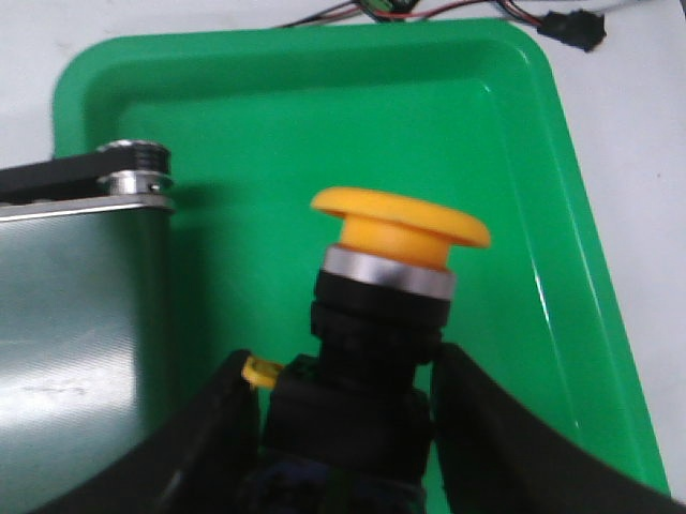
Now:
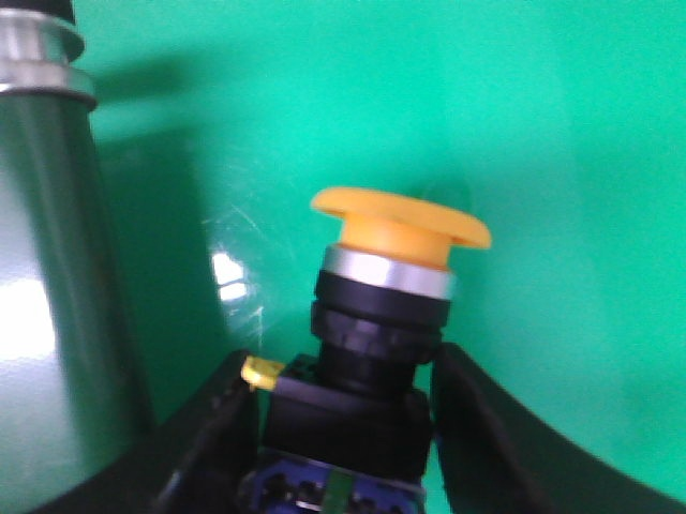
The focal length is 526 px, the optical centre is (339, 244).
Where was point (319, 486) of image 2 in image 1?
moved
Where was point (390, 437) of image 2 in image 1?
moved
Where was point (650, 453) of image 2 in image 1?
hidden
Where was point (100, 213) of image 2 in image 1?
[171, 271]
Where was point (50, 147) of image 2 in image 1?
[155, 235]
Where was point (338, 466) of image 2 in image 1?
moved
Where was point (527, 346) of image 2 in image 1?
hidden
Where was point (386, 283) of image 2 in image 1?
moved
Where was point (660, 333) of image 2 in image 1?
hidden
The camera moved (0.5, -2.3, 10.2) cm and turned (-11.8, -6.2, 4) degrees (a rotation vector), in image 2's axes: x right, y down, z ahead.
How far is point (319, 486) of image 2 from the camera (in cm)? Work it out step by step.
In image 1: it moved, so can't triangulate
Estimated depth ~ 9.6 cm
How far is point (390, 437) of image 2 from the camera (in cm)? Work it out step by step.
In image 1: it moved, so can't triangulate
Estimated depth ~ 9.7 cm
